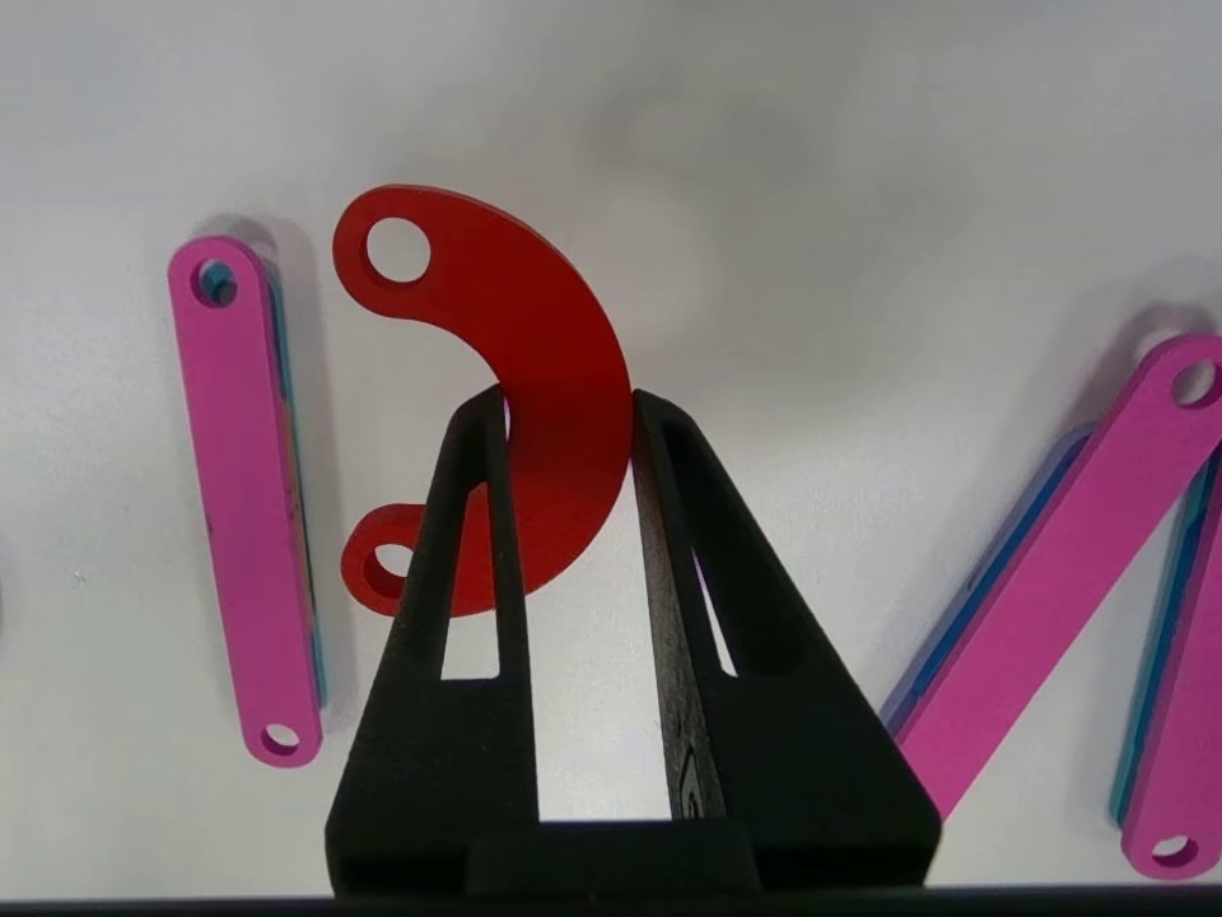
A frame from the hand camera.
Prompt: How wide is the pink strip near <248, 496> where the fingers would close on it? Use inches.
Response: 0.9 inches, roughly.

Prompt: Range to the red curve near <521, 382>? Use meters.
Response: Around 0.123 meters.

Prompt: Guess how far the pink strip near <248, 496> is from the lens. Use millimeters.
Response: 180 millimeters or so.

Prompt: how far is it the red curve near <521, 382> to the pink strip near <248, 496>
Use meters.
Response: It's about 0.085 meters.

